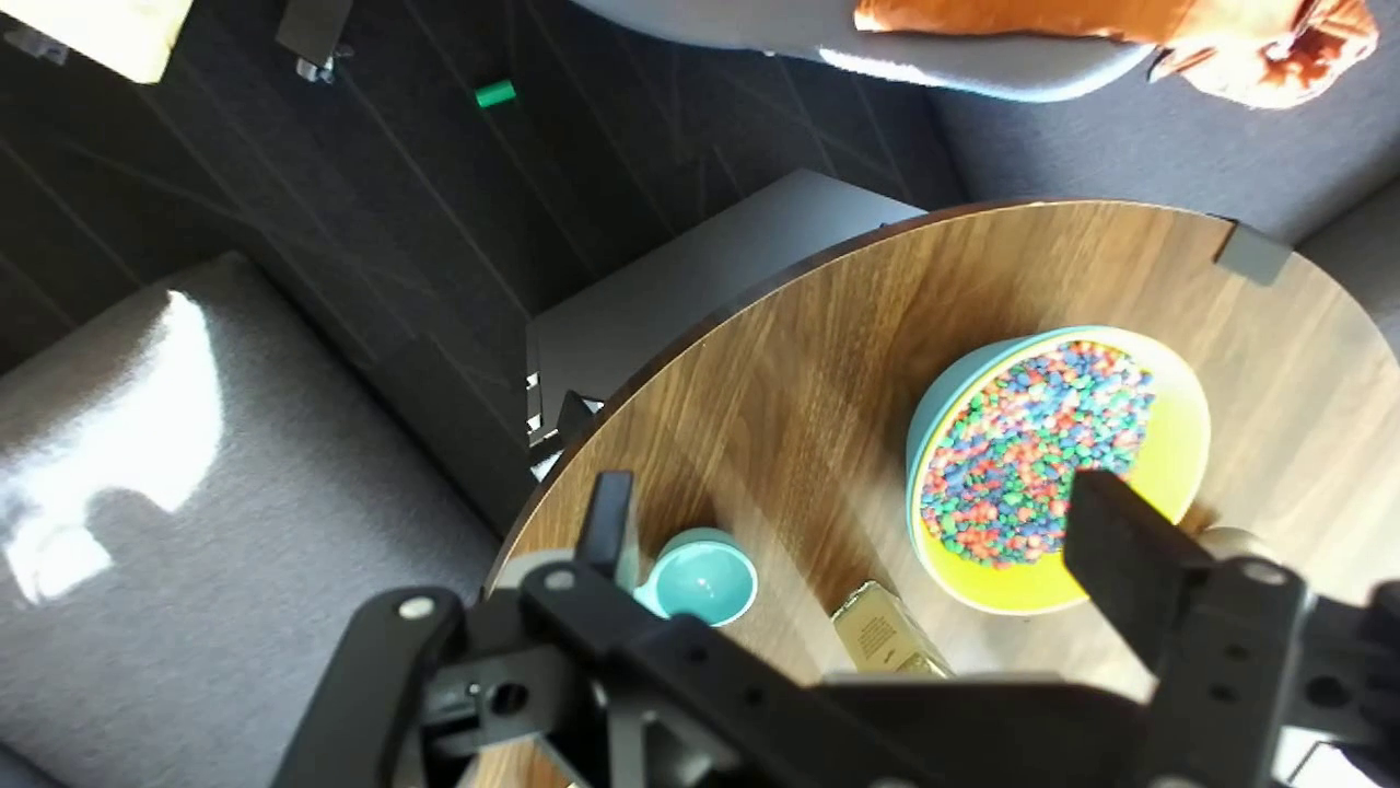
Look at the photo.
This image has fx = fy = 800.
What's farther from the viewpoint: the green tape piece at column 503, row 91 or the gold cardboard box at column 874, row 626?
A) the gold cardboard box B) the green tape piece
B
